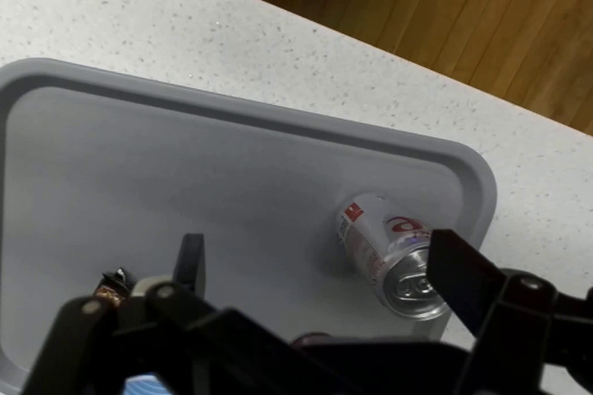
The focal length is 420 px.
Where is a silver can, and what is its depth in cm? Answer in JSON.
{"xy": [383, 236], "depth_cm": 27.7}
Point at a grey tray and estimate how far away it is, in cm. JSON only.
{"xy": [123, 162], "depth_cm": 33.2}
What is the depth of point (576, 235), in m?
0.38
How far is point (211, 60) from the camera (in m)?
0.31
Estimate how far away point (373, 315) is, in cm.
39.1
